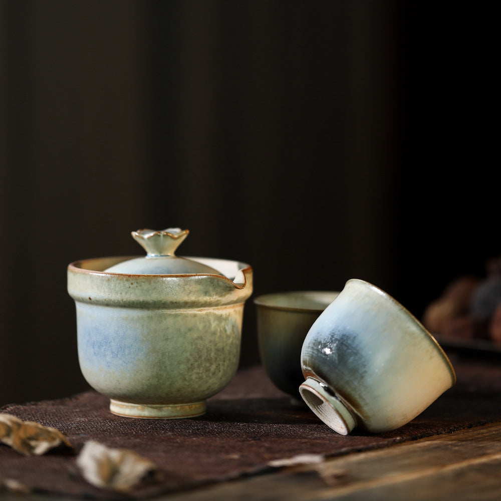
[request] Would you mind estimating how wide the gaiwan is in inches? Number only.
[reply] 3.9
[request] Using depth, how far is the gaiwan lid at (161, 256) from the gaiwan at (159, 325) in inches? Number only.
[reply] 1.9
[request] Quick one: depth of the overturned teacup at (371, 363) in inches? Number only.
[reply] 21.3
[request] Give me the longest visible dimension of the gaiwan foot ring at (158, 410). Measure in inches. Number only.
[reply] 2.0
